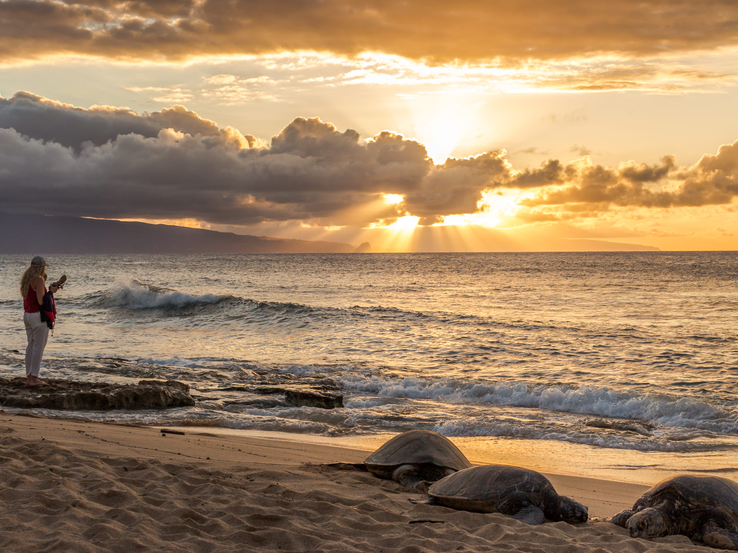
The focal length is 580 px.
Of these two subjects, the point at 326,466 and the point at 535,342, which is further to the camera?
the point at 535,342

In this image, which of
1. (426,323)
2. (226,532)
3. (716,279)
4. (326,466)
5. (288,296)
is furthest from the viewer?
(716,279)

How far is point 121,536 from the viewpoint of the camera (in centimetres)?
425

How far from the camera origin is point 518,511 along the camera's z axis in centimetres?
532

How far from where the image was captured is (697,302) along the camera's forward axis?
32.5 m

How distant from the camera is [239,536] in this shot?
14.4ft

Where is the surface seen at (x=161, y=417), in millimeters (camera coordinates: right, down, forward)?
(-3354, 2303, 9801)

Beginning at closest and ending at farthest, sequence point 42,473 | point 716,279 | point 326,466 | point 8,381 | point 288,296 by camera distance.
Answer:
point 42,473, point 326,466, point 8,381, point 288,296, point 716,279

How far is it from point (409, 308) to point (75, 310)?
16434 mm

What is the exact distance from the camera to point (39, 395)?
33.4 feet

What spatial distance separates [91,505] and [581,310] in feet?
88.4

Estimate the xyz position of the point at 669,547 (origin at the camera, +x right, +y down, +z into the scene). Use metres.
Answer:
(2.39, 2.15, 4.51)

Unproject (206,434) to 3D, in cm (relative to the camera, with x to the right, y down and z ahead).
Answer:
(-230, 227, 857)

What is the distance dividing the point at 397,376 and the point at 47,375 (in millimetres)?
7635

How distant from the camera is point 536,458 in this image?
8010 millimetres

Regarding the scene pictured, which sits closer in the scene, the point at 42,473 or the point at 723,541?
the point at 723,541

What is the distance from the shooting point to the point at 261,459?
718 cm

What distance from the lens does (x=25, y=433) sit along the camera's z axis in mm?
7461

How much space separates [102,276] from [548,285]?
136 ft

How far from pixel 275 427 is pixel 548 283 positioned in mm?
45429

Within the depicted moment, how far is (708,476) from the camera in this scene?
17.2ft

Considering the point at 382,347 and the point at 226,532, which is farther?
the point at 382,347

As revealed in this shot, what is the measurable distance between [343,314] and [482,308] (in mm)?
7974
